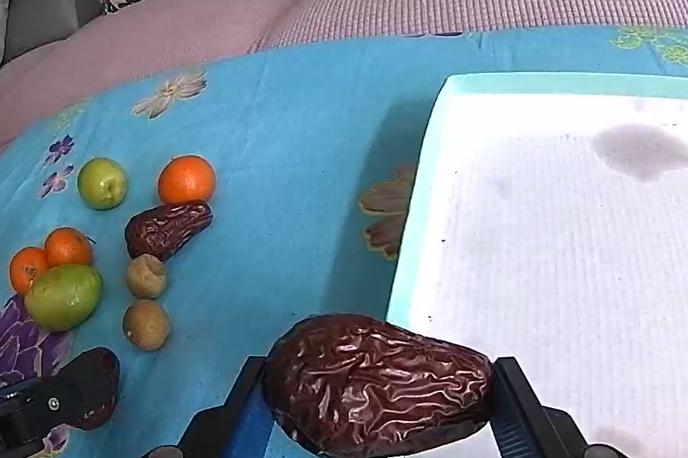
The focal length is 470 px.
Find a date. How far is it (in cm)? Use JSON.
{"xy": [351, 385], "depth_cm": 9.9}
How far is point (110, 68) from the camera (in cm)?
54.6
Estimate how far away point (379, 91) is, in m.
0.32
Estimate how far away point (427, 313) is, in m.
0.19
